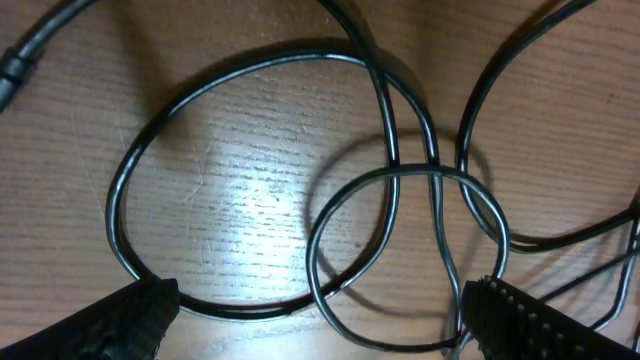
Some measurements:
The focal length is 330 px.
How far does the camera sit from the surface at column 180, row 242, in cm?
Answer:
14.0cm
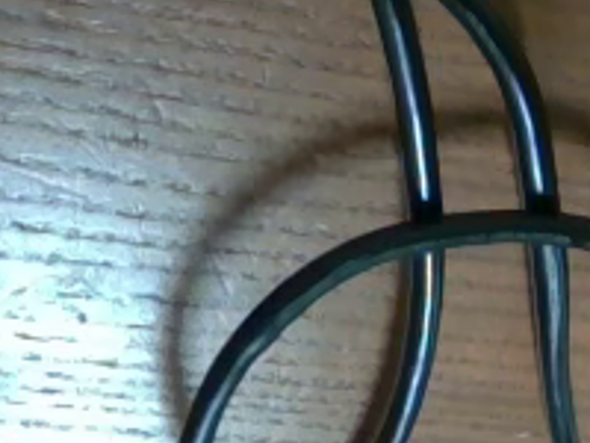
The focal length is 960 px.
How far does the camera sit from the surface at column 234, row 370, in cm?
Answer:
13.7cm
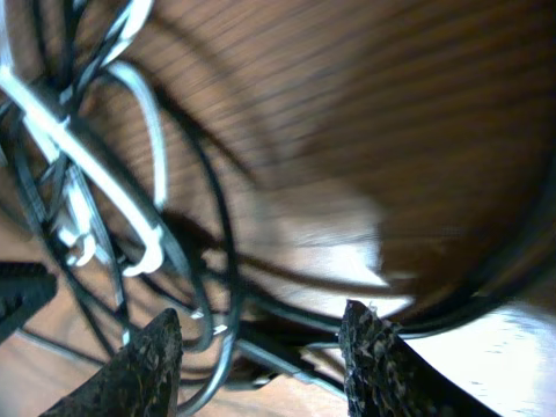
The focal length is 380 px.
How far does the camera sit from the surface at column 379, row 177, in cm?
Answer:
9.9cm
